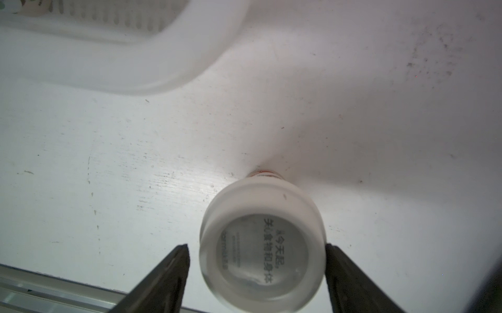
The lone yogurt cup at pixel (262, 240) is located 15 mm from the end effector's fingertips.
